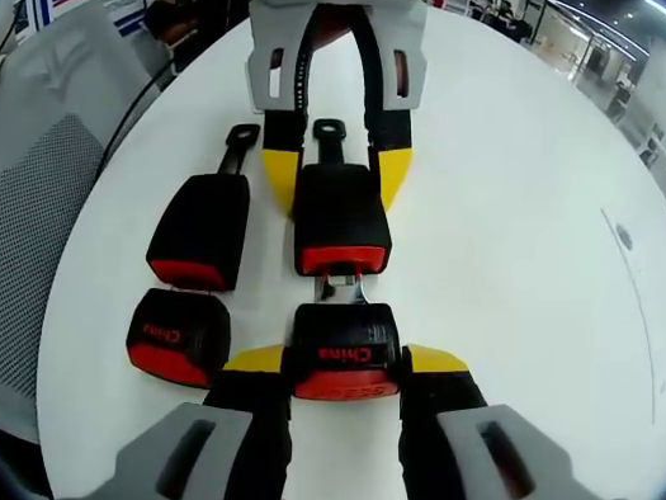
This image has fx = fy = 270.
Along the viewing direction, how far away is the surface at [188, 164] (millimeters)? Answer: 202 millimeters
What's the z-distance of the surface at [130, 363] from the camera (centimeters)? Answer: 11.6 centimeters
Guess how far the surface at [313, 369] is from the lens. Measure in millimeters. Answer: 106 millimeters
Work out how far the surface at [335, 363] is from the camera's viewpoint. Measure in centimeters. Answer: 10.7 centimeters
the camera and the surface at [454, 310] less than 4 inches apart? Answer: no
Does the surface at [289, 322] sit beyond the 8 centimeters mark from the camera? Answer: yes
